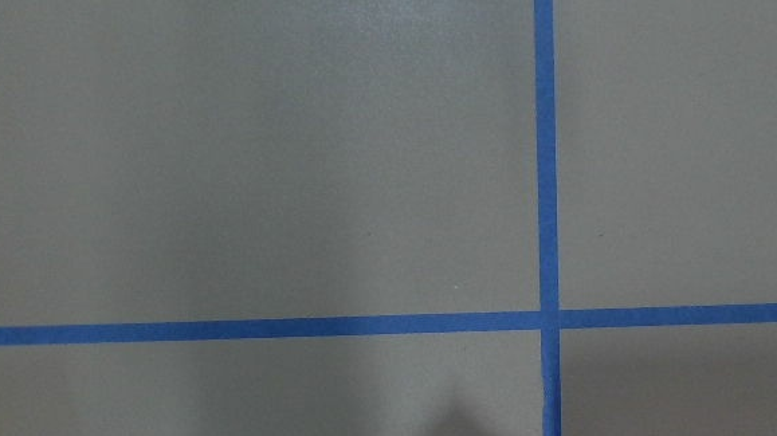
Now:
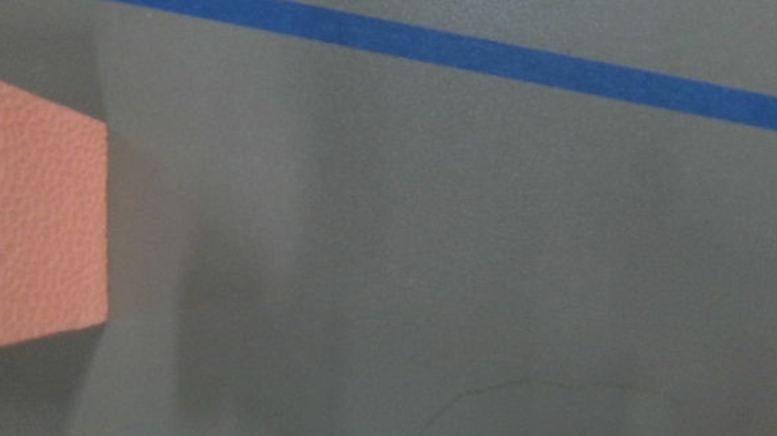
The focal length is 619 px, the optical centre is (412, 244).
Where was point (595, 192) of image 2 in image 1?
[192, 393]
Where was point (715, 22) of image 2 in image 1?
[236, 285]
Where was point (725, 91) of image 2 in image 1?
[250, 322]
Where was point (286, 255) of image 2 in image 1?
out of view
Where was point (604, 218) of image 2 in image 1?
[201, 406]
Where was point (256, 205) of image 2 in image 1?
out of view
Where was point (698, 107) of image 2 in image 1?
[238, 334]
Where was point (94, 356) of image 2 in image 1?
out of view
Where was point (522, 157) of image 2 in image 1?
[148, 383]
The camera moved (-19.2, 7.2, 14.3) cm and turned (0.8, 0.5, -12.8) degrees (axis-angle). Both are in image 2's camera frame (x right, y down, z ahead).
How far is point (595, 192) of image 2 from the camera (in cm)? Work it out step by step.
Same point in image 1: (192, 393)
Lens distortion: small
Corrected for the turn = (192, 393) rotated by (-0.8, -0.5, 12.8) degrees = (157, 349)
Parallax in x = 157 - 595 = -438 px
Pixels from centre = 157 - 412 = -255 px
Depth = (focal length · move right - pixels from centre · move ahead) / parallax = (619 · (-19.2) - (-255) · 14.3) / (-438) = (-11884.8 - (-3646.5)) / (-438) = -8238.3 / (-438) = 18.8 cm
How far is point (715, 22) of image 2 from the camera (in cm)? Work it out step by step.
Same point in image 1: (236, 285)
Lens distortion: small
Corrected for the turn = (236, 285) rotated by (-0.8, -0.5, 12.8) degrees = (224, 253)
Parallax in x = 224 - 715 = -491 px
Pixels from centre = 224 - 412 = -188 px
Depth = (focal length · move right - pixels from centre · move ahead) / parallax = (619 · (-19.2) - (-188) · 14.3) / (-491) = (-11884.8 - (-2688.4)) / (-491) = -9196.4 / (-491) = 18.7 cm
